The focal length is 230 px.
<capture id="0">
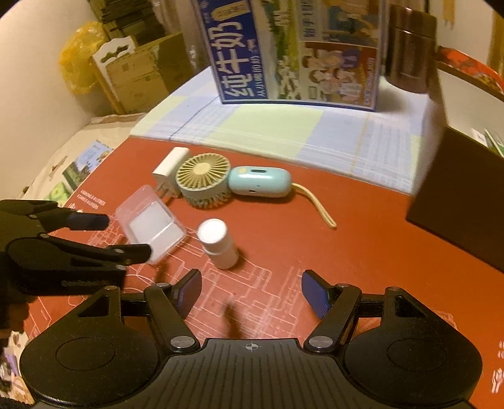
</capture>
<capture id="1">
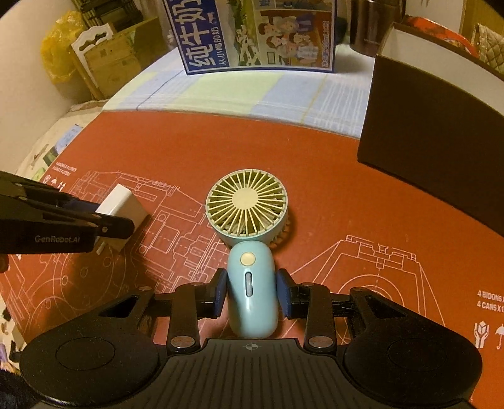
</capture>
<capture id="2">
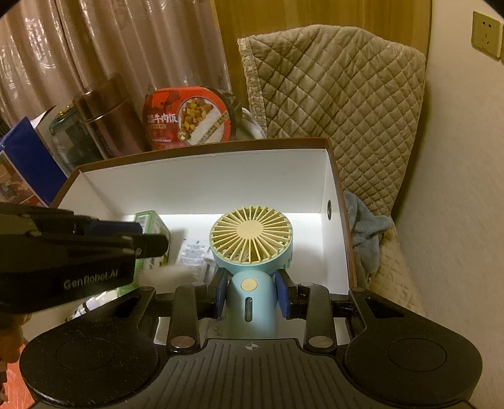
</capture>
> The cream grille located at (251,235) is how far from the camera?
14.1cm
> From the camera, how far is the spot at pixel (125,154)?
41.3cm
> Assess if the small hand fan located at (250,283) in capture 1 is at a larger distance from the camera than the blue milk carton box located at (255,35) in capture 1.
no
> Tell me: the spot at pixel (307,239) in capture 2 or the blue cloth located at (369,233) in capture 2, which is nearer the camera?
the spot at pixel (307,239) in capture 2
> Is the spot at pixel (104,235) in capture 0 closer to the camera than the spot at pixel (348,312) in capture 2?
no
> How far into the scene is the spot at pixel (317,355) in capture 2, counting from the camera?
5.4cm
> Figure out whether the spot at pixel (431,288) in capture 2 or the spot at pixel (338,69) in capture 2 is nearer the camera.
the spot at pixel (338,69) in capture 2
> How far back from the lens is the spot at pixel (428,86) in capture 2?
40.5cm
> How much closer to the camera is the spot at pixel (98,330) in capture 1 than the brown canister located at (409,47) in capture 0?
23.9cm
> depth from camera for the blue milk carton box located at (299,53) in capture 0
28.5cm
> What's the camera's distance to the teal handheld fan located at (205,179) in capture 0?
24.6cm
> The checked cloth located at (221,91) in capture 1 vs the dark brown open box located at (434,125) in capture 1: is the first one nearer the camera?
no
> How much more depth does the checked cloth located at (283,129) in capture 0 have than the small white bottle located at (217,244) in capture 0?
14.4cm
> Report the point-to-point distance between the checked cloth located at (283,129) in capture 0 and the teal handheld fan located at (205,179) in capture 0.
15.5cm
